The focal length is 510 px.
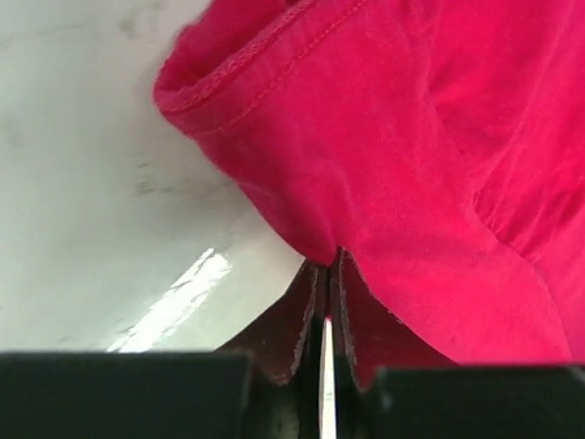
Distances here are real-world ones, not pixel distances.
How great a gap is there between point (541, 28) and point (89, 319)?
193 millimetres

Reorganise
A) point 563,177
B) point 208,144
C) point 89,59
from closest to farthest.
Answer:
point 89,59, point 208,144, point 563,177

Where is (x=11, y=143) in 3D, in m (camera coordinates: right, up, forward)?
(-0.060, 0.016, 0.113)

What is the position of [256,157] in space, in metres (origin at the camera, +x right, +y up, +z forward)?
(-0.010, 0.017, 0.142)

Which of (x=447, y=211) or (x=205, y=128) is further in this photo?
(x=447, y=211)

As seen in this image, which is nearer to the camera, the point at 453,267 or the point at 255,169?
the point at 255,169

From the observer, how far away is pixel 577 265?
0.310 m

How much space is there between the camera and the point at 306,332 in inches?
3.52

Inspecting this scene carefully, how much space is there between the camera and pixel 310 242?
0.504ft

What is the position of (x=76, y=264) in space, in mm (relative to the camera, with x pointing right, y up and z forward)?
(-53, -11, 131)

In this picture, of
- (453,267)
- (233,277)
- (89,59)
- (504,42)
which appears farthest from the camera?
(453,267)

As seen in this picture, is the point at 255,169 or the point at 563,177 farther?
the point at 563,177

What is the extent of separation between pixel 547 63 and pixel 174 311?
180mm

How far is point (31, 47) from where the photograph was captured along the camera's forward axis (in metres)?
0.108

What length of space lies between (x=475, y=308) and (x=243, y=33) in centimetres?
17.1

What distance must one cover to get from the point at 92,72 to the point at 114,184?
2.7 cm

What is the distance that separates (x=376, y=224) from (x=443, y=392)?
0.483 feet

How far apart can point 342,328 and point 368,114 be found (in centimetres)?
8.9

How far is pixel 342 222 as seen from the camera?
0.163m

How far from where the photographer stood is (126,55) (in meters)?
0.119

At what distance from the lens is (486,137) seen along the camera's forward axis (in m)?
0.200

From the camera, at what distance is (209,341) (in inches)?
6.51

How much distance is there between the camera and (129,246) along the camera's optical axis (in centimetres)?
13.8
